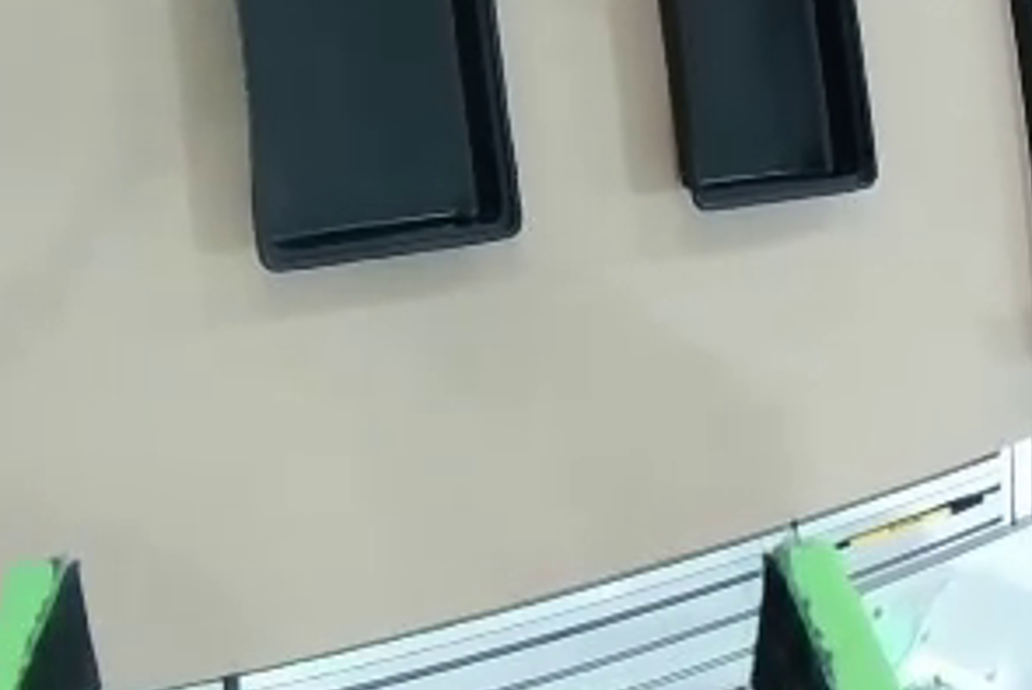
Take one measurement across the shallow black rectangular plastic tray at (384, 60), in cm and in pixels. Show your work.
Actual size ≈ 13.0 cm
Edge pixels: (246, 74), (500, 49)
Size in the image = √((500 − 246)² + (74 − 49)²) = 255 px
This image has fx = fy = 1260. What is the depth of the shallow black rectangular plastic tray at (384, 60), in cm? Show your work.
Depth = focal length × actual size ÷ size in the image = 1260 × 13.0 ÷ 255 = 64.2 cm
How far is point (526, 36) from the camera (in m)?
0.677
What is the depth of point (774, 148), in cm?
73.6
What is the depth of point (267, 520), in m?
0.616
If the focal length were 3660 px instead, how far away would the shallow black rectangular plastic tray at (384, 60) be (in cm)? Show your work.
Depth = focal length × actual size ÷ size in the image = 3660 × 13.0 ÷ 255 = 186.6 cm
